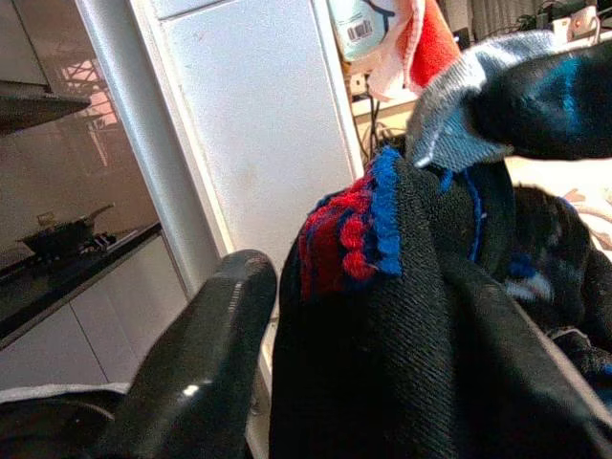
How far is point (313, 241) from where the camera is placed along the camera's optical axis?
8.2 cm

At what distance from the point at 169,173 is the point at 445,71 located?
0.254 m

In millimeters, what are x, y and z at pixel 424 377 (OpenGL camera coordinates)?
(20, -25, -66)

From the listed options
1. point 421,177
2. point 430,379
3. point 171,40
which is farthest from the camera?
point 171,40

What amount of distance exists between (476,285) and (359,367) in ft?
0.097

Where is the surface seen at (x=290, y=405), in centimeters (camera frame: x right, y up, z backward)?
(-0.4, -3.9, -8.8)

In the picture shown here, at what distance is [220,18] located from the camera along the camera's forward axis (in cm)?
29.6

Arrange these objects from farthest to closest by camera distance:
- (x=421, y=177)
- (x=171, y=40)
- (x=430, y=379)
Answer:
(x=171, y=40), (x=421, y=177), (x=430, y=379)

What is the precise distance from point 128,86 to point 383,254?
0.295 m

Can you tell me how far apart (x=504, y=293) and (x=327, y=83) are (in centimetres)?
26.0

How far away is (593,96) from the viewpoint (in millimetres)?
85

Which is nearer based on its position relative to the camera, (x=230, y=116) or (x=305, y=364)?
(x=305, y=364)

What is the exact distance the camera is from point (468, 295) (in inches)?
3.05

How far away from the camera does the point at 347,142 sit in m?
0.312

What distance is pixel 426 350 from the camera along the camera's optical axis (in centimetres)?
6.7

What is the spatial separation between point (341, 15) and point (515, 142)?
319 millimetres

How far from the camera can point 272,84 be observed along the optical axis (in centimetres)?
30.2

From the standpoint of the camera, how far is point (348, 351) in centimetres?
7.4

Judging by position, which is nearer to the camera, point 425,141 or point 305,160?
point 425,141

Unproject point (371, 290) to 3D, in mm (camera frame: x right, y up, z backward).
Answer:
(11, -11, -70)

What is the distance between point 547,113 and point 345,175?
0.232m

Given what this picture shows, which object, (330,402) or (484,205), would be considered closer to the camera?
(330,402)

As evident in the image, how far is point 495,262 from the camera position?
4.19 inches
